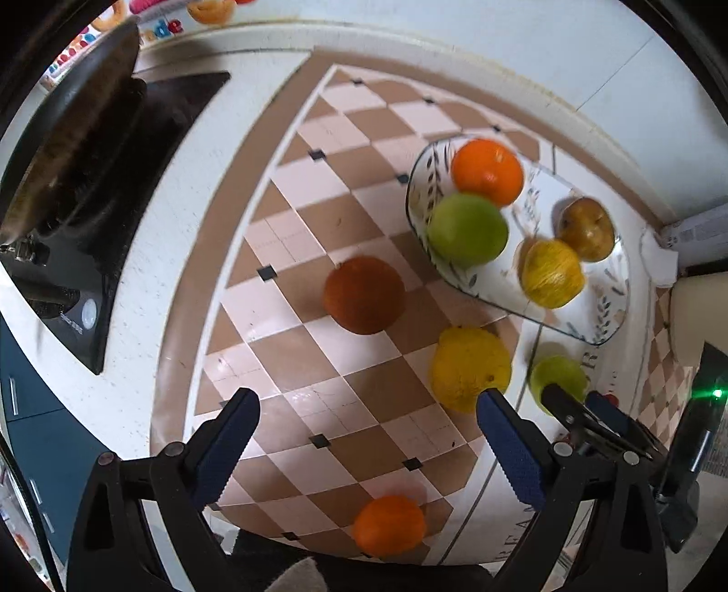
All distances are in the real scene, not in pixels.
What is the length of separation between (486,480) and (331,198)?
303mm

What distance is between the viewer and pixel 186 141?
22.5cm

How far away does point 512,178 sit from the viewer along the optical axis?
0.185 meters

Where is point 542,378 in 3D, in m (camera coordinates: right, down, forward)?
(0.148, 0.058, 0.198)

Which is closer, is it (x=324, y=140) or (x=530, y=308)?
(x=530, y=308)

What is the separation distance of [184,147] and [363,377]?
0.312 metres

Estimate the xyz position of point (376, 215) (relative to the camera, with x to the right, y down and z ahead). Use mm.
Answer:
(8, -81, 230)

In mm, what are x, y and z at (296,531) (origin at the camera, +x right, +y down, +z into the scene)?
(-69, 217, 204)

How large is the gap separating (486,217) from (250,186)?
0.669 ft

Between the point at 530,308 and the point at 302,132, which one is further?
the point at 302,132

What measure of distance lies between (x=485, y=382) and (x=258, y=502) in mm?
229

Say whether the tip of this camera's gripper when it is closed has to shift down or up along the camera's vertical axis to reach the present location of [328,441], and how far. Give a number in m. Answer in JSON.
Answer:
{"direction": "down", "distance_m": 0.076}

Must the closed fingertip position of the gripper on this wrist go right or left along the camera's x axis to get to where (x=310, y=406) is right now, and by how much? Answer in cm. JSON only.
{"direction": "left", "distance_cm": 4.6}

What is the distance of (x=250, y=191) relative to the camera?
22.5 centimetres

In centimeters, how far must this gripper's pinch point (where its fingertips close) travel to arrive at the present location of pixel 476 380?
7.9

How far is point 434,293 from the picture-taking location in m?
0.229

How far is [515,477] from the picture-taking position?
7.0 cm

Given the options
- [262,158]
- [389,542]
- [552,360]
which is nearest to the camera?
[389,542]

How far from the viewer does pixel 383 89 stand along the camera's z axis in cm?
24.2

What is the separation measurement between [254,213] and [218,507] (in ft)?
0.956

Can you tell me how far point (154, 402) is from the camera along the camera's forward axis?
0.204 meters

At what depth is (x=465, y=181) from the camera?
0.641ft

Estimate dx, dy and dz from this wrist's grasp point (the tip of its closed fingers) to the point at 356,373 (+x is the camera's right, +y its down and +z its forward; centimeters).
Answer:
(-0.8, 1.6, 9.0)

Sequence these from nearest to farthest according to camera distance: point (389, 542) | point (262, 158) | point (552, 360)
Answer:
point (389, 542) < point (552, 360) < point (262, 158)

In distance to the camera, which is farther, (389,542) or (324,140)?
(324,140)

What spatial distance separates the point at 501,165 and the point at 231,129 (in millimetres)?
269

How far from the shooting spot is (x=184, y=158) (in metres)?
0.223
